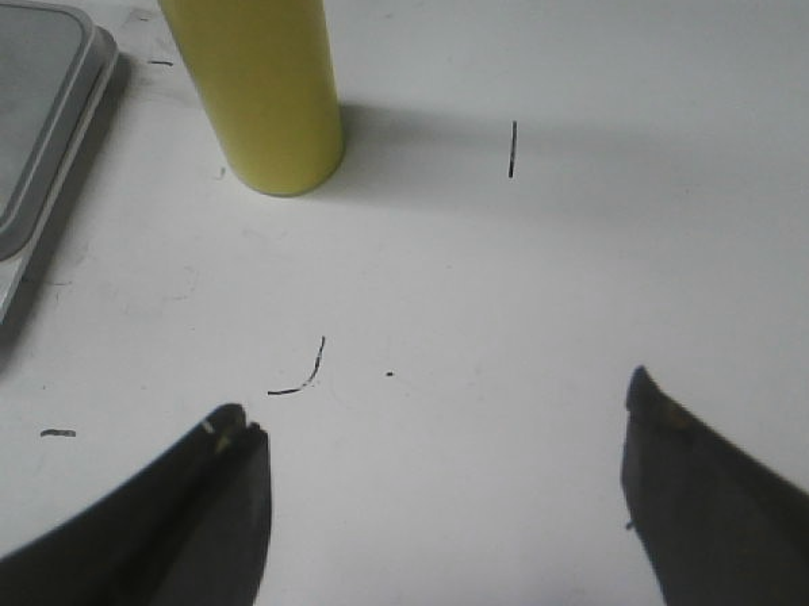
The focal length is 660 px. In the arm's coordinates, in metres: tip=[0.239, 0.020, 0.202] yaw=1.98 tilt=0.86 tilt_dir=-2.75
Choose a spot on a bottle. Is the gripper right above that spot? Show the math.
Bottle: pixel (245, 16)
Spot straight below the gripper: (441, 554)
Offset right in the image ≈ -0.067 m
Offset up in the image ≈ 0.167 m
Image right, in the arm's axes = (cos(yaw), sin(yaw)) = (cos(1.98), sin(1.98)) = (-0.398, 0.917)
Image up, in the arm's axes = (-sin(yaw), cos(yaw)) = (-0.917, -0.398)
Move = offset right * image right + offset up * image up = -0.067 * (-0.398, 0.917) + 0.167 * (-0.917, -0.398) = (-0.126, -0.128) m
New position = tip + move = (0.239, 0.020) + (-0.126, -0.128) = (0.113, -0.108) m
Distance to move = sqrt((-0.126)^2 + (-0.128)^2) = 0.180 m
Lined up (within 0.02 m)? 0.180 >= 0.02, so no
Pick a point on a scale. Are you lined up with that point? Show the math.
Scale: pixel (58, 58)
Spot straight below the gripper: (441, 554)
Offset right in the image ≈ -0.188 m
Offset up in the image ≈ 0.228 m
Image right, in the arm's axes = (cos(yaw), sin(yaw)) = (cos(1.98), sin(1.98)) = (-0.398, 0.917)
Image up, in the arm's axes = (-sin(yaw), cos(yaw)) = (-0.917, -0.398)
Move = offset right * image right + offset up * image up = -0.188 * (-0.398, 0.917) + 0.228 * (-0.917, -0.398) = (-0.134, -0.263) m
New position = tip + move = (0.239, 0.020) + (-0.134, -0.263) = (0.105, -0.243) m
Distance to move = sqrt((-0.134)^2 + (-0.263)^2) = 0.295 m
Lined up (within 0.02 m)? 0.295 >= 0.02, so no
